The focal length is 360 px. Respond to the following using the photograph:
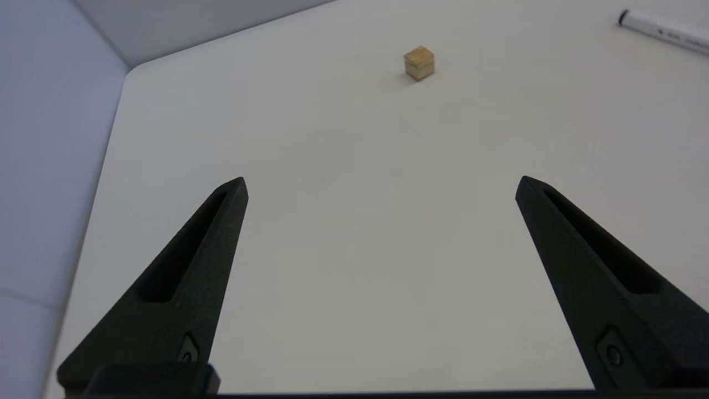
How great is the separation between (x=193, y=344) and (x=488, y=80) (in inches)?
15.95

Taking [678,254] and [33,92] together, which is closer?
[678,254]

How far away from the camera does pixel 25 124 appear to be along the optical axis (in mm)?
374

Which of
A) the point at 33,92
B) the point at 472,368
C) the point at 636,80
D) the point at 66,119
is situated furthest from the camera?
the point at 66,119

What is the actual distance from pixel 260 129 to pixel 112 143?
215mm

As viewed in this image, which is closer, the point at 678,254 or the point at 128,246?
the point at 678,254

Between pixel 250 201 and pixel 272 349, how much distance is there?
15.3 cm

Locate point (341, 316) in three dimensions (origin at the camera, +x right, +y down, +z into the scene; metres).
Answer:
(-0.015, 0.090, 0.287)

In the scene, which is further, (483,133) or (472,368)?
(483,133)

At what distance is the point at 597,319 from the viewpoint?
0.264 ft

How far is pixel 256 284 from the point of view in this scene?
318 millimetres

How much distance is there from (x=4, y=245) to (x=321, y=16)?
0.47m

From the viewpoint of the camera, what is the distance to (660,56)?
366 mm

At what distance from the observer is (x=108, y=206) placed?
0.41 metres

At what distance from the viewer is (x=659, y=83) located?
1.141 feet

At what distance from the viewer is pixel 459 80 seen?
0.41 metres

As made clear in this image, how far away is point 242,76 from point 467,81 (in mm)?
304

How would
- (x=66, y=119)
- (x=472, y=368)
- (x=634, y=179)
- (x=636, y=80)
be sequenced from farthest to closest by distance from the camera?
(x=66, y=119), (x=636, y=80), (x=634, y=179), (x=472, y=368)

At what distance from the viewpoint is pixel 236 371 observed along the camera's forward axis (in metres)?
0.28

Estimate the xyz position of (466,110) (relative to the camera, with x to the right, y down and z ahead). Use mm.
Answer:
(114, -101, 380)

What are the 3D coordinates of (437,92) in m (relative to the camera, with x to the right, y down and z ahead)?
(0.087, -0.127, 0.403)

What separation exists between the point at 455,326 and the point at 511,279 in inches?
2.27

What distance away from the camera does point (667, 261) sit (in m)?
0.26
